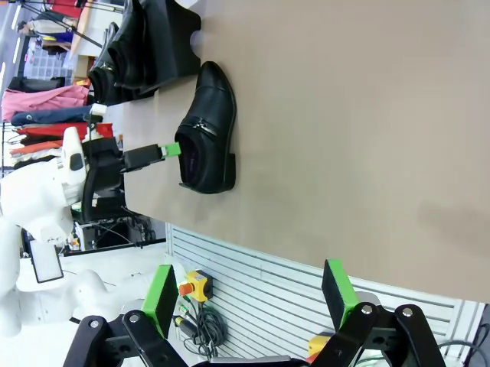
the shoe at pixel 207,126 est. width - 0.103 m
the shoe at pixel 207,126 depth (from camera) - 0.495 m
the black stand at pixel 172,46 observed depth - 0.543 m
